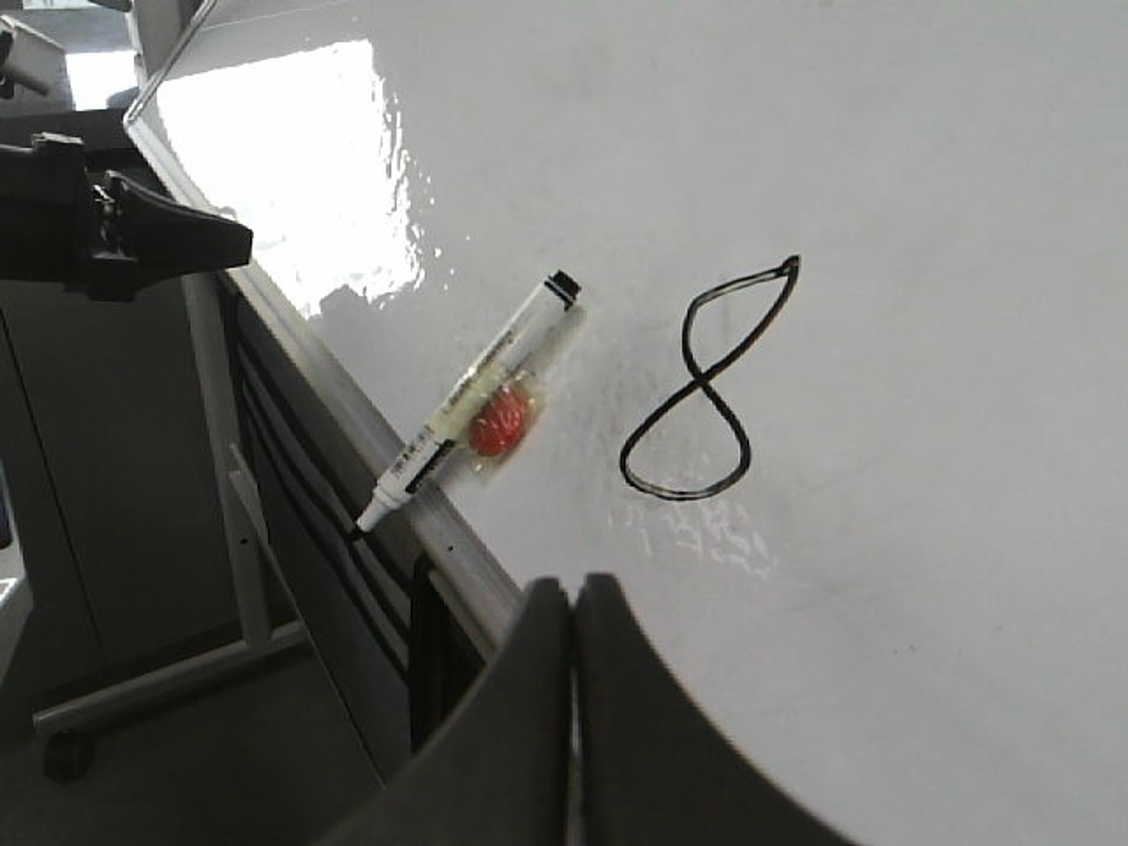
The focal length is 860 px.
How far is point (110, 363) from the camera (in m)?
0.98
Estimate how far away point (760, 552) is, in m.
0.27
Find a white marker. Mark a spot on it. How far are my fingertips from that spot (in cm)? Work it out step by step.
Where the fingertips would meet: at (575, 639), depth ≈ 11.7 cm
White marker: at (550, 300), depth ≈ 33.9 cm
Ahead = object depth - fingertip depth = 33.9 - 11.7 = 22.2 cm
Right of the fingertips ≈ -0.9 cm
Down from the fingertips ≈ -7.3 cm
Total distance = √(ahead² + right² + down²) = √(22.2² + (-0.9)² + (-7.3)²) = 23.4 cm
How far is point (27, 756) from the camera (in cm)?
130.4
